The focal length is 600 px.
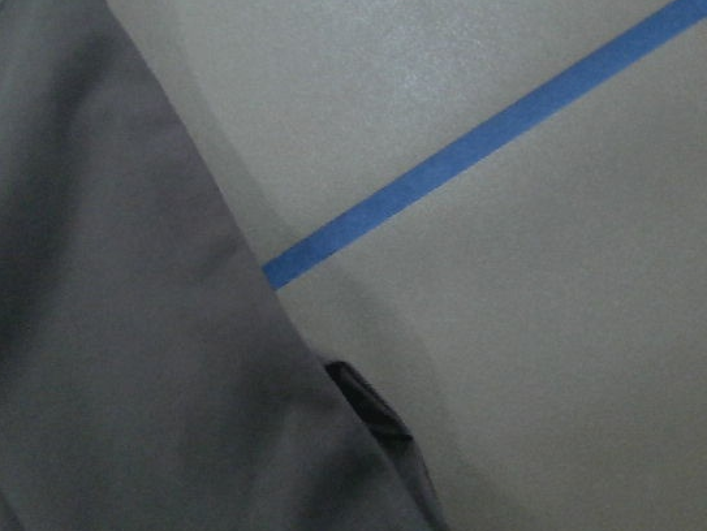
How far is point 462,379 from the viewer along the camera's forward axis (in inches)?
6.89

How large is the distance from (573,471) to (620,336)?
3.9cm

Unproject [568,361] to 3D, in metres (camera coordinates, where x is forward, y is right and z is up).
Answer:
(0.169, 0.060, -0.027)

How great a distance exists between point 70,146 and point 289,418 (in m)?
0.132

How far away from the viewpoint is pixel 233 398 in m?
0.188

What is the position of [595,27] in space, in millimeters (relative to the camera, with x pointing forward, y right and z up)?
(188, 76, 75)

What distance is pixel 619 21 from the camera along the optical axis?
0.187 meters

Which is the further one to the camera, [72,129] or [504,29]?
[72,129]

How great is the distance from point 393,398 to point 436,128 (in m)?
0.087

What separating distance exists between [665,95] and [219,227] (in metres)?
0.143

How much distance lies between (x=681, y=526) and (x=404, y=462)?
72 millimetres

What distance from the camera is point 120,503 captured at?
0.191 metres

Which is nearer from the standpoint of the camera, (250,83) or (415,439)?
(415,439)

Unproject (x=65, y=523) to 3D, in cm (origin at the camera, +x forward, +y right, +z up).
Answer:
(19.4, -9.2, -8.3)

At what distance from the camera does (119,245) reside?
20.8 centimetres

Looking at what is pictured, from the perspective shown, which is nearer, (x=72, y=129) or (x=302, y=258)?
(x=302, y=258)

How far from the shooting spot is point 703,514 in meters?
0.153

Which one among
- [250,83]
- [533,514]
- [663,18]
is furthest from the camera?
[250,83]

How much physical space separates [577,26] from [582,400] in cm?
11.6

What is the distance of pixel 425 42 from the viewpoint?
0.202 metres

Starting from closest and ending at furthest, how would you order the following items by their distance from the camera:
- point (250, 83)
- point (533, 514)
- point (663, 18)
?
point (533, 514)
point (663, 18)
point (250, 83)

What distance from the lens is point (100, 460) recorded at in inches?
7.69

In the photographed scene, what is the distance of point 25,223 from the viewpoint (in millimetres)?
218
